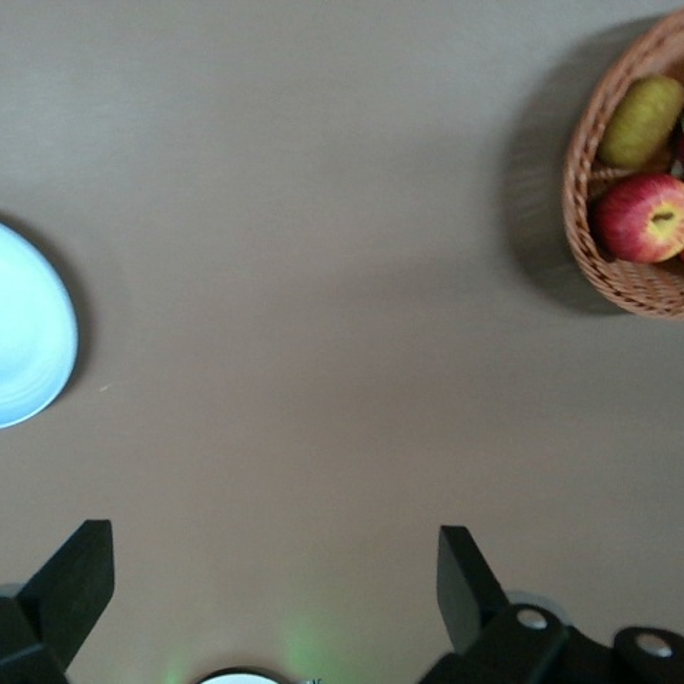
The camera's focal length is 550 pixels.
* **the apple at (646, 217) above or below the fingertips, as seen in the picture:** Above
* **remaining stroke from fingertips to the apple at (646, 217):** 11 in
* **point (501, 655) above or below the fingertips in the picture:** Below
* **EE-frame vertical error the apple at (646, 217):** Up 6 in
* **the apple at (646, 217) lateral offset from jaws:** Right 11 in
